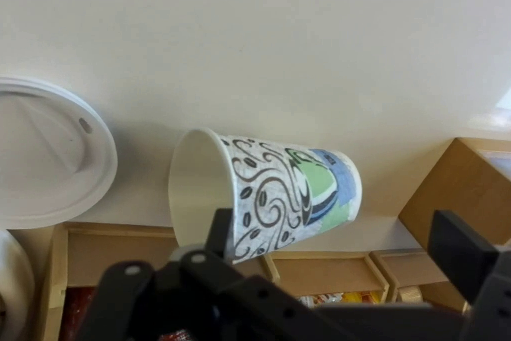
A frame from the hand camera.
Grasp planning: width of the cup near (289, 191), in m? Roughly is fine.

Roughly 0.07 m.

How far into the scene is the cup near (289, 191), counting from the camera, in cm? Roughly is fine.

Roughly 21 cm.

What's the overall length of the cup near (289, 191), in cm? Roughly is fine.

Roughly 13 cm.

